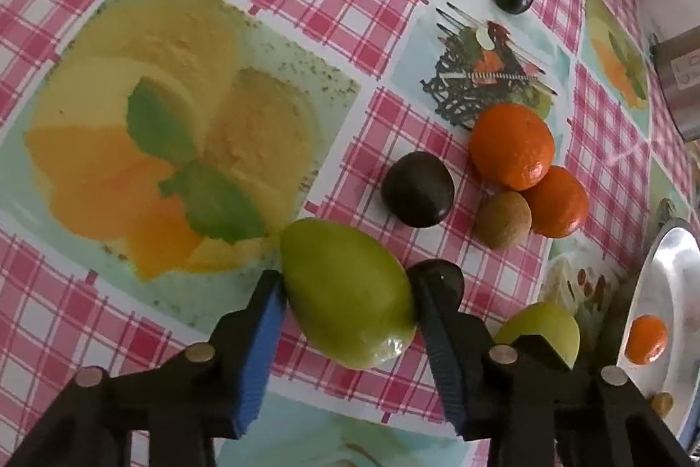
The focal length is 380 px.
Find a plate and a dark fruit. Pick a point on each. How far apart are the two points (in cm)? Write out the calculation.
Plate: at (671, 259), depth ≈ 23.9 cm
Dark fruit: at (418, 186), depth ≈ 13.6 cm
Difference in the image plane ≈ 26.5 cm
Depth difference = 23.9 − 13.6 = 10.3 cm
Total distance = √(difference in the image plane² + depth difference²) = √(26.5² + 10.3²) = 28.4 cm
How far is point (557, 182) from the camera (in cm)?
16.0
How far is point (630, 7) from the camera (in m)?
0.322
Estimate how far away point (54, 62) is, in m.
0.110
